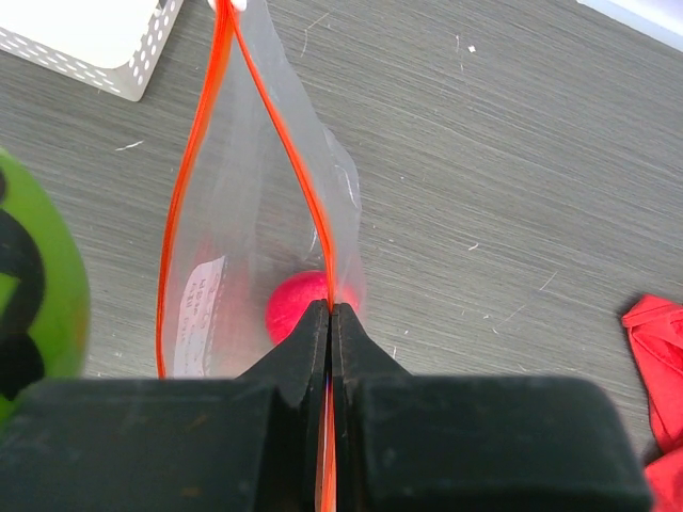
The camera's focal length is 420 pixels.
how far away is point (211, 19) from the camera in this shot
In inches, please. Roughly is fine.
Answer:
15 inches.
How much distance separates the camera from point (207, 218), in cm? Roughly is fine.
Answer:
38 centimeters.
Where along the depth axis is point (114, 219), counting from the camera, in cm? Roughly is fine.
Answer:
37 centimeters.
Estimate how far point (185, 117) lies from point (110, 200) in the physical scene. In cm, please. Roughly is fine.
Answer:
10 centimeters.
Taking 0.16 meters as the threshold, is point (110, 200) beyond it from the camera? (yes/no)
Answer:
Yes.
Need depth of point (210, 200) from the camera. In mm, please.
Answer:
381 millimeters.
